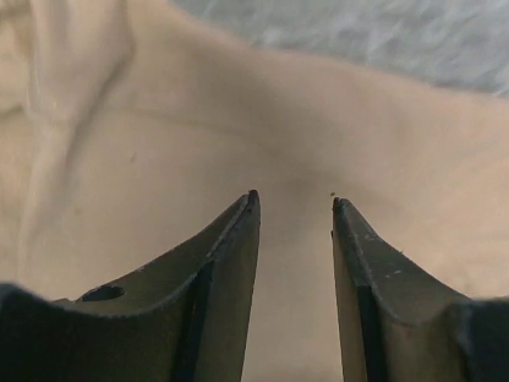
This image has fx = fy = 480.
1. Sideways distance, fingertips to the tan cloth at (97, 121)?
Best guess: 0.070 metres left.
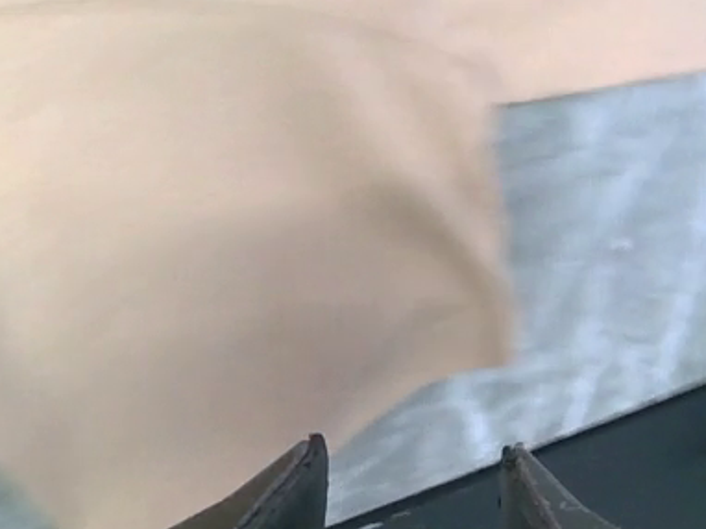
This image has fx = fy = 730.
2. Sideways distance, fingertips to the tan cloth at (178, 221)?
Best guess: 0.071 metres left.
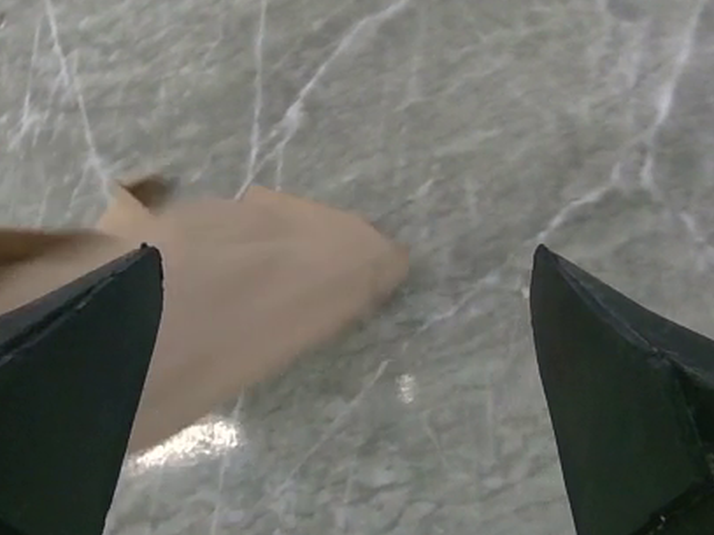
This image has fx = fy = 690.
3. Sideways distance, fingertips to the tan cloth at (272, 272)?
Best guess: 0.051 metres left.
